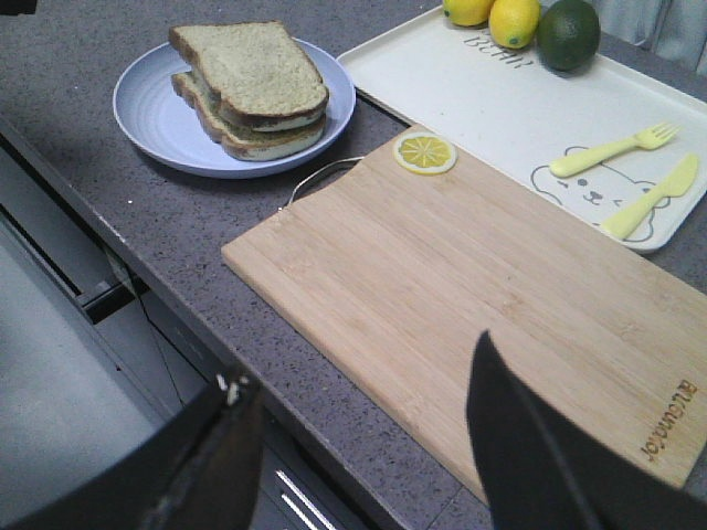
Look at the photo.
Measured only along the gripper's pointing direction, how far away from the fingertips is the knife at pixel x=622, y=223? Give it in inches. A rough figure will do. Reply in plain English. The approach-axis offset between the TCP and the knife at pixel x=622, y=223 is 14 in.
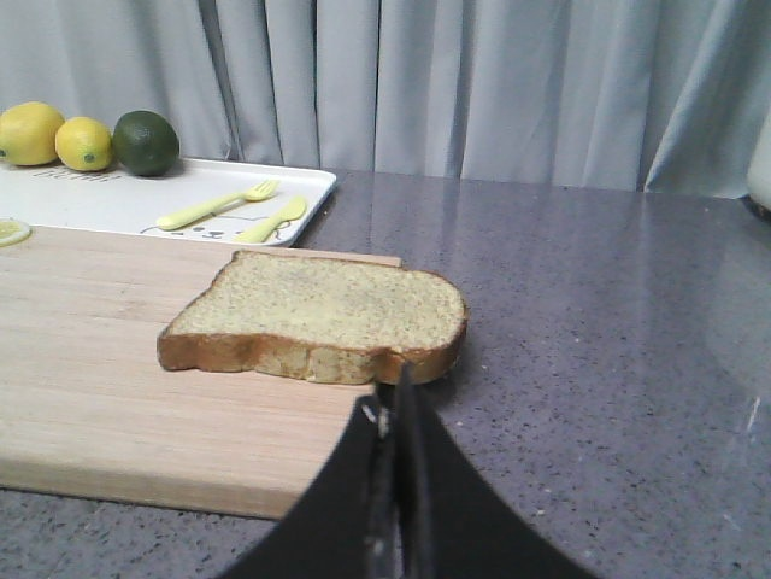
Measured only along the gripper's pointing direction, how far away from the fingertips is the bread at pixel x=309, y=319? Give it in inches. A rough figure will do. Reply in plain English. The approach-axis offset between the TCP and the bread at pixel x=309, y=319 is 7 in.
